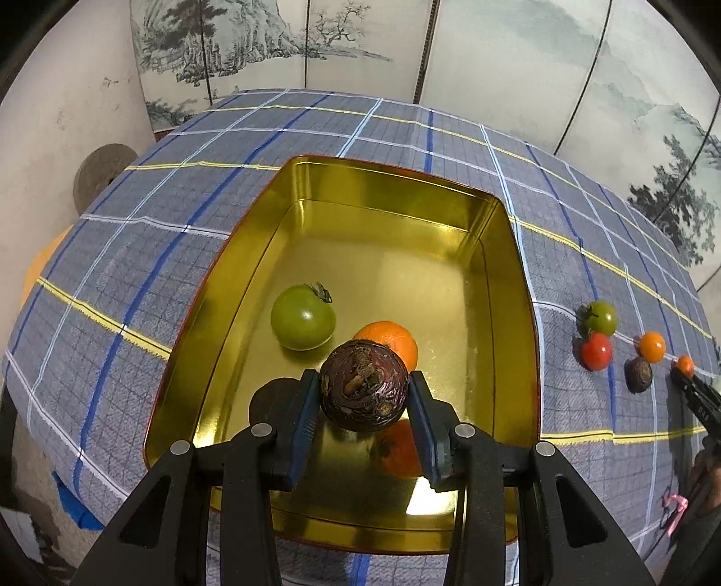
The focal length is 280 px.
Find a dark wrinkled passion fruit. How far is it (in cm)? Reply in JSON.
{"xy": [364, 377], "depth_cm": 10.2}
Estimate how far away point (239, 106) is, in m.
0.39
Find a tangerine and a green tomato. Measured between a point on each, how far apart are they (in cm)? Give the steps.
Tangerine: at (389, 334), depth ≈ 14.3 cm
Green tomato: at (301, 314), depth ≈ 14.3 cm
Offset across the image ≈ 4.7 cm
Depth offset = 14.3 - 14.3 = 0.0 cm
Straight-line distance = √(offset across the image² + depth offset²) = √(4.7² + 0.0²) = 4.7 cm
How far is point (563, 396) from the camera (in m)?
0.16
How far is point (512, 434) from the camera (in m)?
0.12
